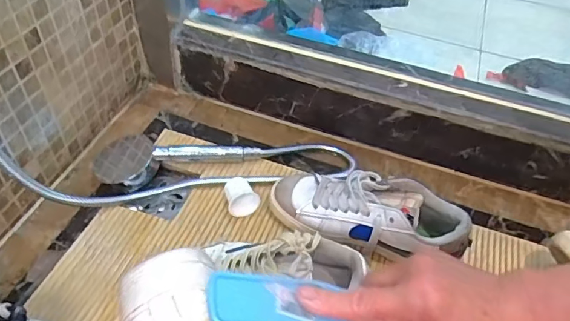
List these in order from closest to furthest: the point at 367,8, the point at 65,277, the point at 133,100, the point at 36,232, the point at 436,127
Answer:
the point at 65,277, the point at 36,232, the point at 436,127, the point at 133,100, the point at 367,8

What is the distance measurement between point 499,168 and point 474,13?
0.653m

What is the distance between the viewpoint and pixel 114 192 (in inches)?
27.32

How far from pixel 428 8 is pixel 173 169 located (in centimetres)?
86.8

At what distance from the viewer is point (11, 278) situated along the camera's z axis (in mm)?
620

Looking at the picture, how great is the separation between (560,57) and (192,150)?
3.208ft

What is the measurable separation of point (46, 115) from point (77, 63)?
94 mm

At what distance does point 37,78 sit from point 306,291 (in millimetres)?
521

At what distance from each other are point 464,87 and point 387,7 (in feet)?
1.730

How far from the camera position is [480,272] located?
32.7 centimetres

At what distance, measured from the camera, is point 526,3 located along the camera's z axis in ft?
4.730

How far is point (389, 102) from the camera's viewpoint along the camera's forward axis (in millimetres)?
759

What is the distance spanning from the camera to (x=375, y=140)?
0.827 meters

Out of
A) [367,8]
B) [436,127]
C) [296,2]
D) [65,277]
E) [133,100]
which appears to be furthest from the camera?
[367,8]

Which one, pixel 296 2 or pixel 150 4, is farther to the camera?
pixel 296 2

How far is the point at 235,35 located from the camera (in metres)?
0.828

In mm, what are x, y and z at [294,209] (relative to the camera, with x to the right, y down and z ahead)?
(14, 69, 651)

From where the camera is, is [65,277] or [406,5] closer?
[65,277]

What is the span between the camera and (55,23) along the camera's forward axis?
2.102 feet

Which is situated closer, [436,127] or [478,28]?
[436,127]

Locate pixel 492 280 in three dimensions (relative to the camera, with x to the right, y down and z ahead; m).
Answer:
(0.143, 0.083, 0.318)

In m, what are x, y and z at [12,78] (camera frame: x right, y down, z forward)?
(-0.353, -0.106, 0.595)

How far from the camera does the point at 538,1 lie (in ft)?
4.875
